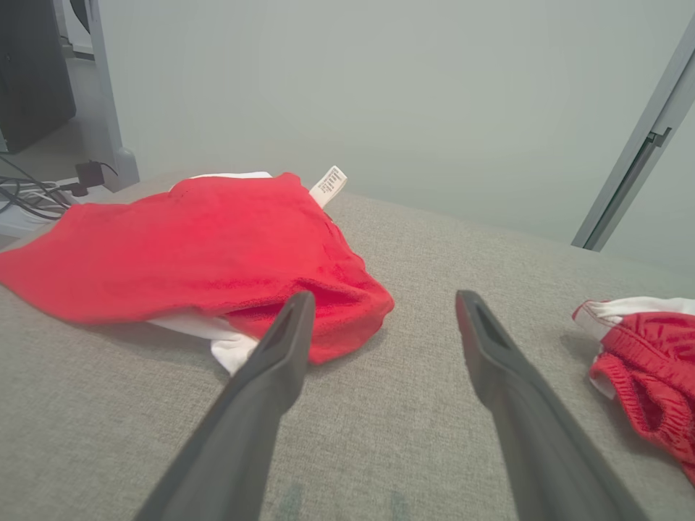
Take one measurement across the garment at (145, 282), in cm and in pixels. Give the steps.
Physical size: about 21.5 cm
Edge pixels: (20, 297), (361, 257)
Size in the image = sqrt((361 - 20)^2 + (297 - 257)^2) = 343 px
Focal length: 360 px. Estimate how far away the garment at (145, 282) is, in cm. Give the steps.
Distance from the camera = focal length * physical size / size in the image = 360 * 21.5 / 343 = 22.6 cm
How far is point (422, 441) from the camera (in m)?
0.183
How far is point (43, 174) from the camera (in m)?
1.084
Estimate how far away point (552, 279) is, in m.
0.338
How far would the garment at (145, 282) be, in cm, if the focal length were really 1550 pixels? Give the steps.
Distance from the camera = focal length * physical size / size in the image = 1550 * 21.5 / 343 = 97.2 cm
